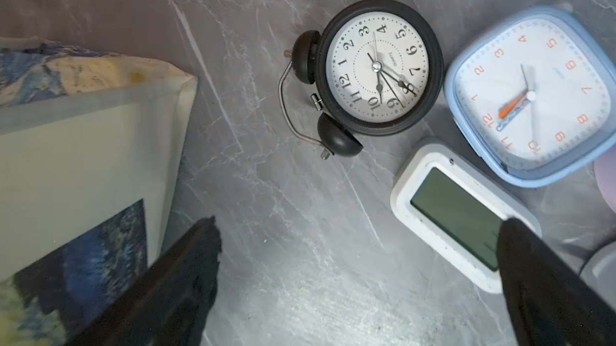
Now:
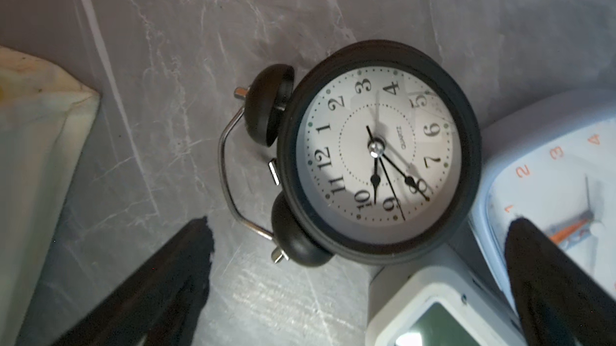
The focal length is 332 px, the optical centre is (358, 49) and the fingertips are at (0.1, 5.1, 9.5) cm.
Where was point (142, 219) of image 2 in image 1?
[233, 157]
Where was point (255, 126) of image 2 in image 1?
[300, 69]
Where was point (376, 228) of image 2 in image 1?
[385, 117]
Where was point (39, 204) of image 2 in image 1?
[170, 147]
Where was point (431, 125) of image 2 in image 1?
[411, 47]
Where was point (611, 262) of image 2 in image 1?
[550, 119]
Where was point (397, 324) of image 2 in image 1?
[409, 186]
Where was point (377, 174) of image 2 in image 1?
[380, 83]
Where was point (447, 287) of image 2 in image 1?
[439, 154]
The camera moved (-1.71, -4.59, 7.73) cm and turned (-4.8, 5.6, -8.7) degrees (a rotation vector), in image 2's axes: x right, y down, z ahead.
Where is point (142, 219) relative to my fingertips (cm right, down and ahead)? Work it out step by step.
Same point in image 1: (233, 157)
Lens distortion: small
Corrected for the turn = (233, 157) rotated by (4.8, -5.6, 8.7) degrees = (184, 108)
Parallax in y = 108 - 219 = -111 px
Pixels from centre = 108 - 49 = 59 px
Depth = (focal length * move down - pixels from centre * move ahead) / parallax = (332 * (-4.59) - 59 * 7.73) / (-111) = (-1523.88 - 456.07) / (-111) = -1979.95 / (-111) = 17.8 cm
Right of the camera ≈ -11.6 cm
Down from the camera ≈ 8.5 cm
Offset = (right, down, depth) - fingertips = (-11.6, 8.5, 17.8) - (0.1, 5.1, 9.5) = (-11.7, 3.4, 8.3) cm
Between the fingers? no
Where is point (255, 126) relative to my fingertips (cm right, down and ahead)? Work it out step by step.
Same point in image 1: (300, 69)
Lens distortion: small
Corrected for the turn = (300, 69) rotated by (4.8, -5.6, 8.7) degrees = (266, 30)
Parallax in y = 30 - 126 = -96 px
Pixels from centre = 30 - 49 = -19 px
Depth = (focal length * move down - pixels from centre * move ahead) / parallax = (332 * (-4.59) - (-19) * 7.73) / (-96) = (-1523.88 - (-146.87)) / (-96) = -1377.01 / (-96) = 14.3 cm
Right of the camera ≈ -4.5 cm
Down from the camera ≈ 3.1 cm
Offset = (right, down, depth) - fingertips = (-4.5, 3.1, 14.3) - (0.1, 5.1, 9.5) = (-4.6, -2.0, 4.8) cm
Between the fingers? no
